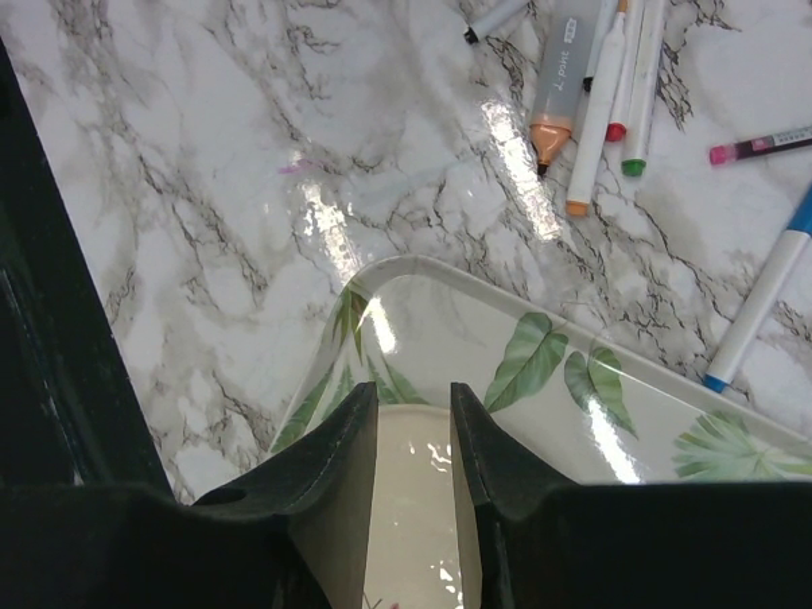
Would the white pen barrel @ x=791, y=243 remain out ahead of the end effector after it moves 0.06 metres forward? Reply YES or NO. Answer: YES
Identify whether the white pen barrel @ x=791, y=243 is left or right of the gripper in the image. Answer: Right
